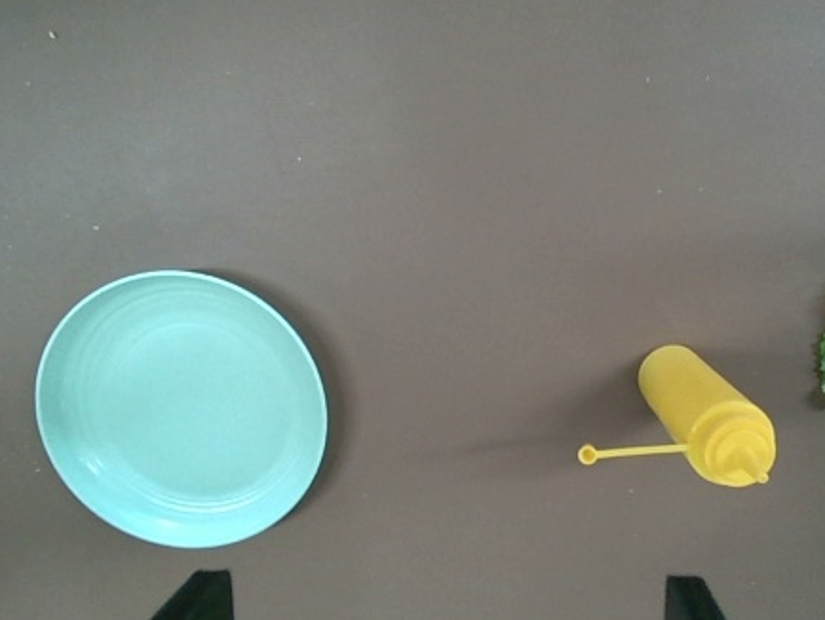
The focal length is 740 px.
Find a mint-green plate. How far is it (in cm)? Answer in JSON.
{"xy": [181, 398], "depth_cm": 52.0}
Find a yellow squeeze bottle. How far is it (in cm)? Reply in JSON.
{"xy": [721, 430], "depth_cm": 38.4}
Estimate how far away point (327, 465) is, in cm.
53.8
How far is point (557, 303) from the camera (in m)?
0.516
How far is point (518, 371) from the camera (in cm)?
52.6
